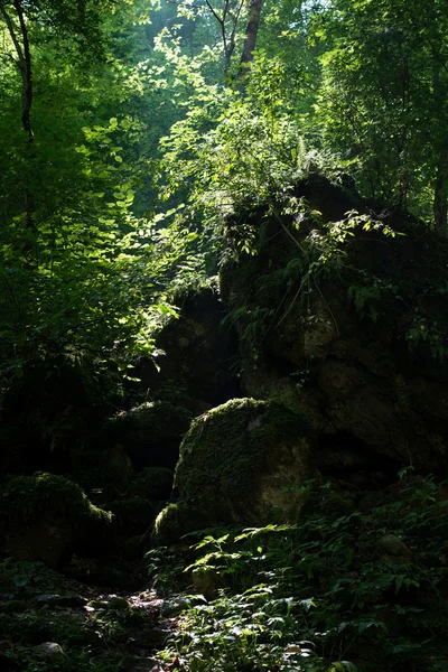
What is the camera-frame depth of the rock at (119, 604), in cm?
534.6
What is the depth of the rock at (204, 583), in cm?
539.1
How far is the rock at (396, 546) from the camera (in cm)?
497.3
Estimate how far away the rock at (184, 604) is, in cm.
519.1
